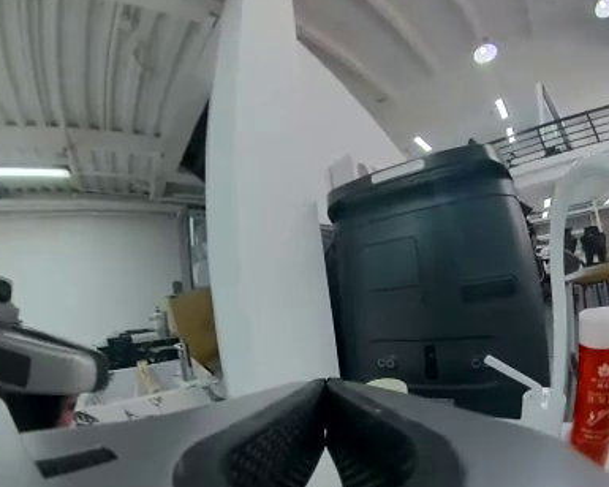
For this image, determine the depth of pixel x=185, y=195. I need it in metres. Number only. 3.39
From this vantage point, how far off is pixel x=165, y=165 (metres)? Number only. 2.56
How do pixel x=184, y=358 and pixel x=173, y=120 compare, which is closer to the camera? pixel x=184, y=358
Quick one: pixel x=144, y=258 or pixel x=225, y=261, which is farther out from the camera? pixel x=144, y=258
Need depth of pixel x=359, y=206 from the camera. I need it in metres. Number only. 0.62
